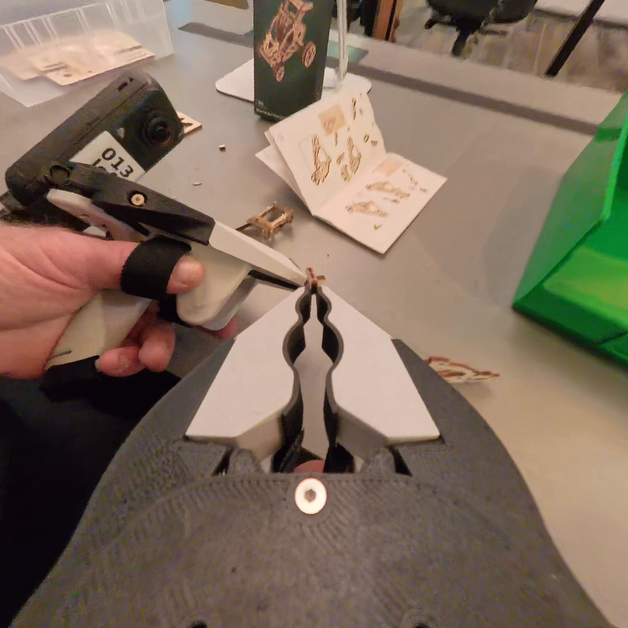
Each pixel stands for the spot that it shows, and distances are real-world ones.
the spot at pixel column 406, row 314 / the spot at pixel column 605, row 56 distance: 158 inches
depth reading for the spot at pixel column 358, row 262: 10 inches
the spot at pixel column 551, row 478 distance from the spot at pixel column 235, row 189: 15 inches
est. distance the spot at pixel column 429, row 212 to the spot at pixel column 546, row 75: 77 inches
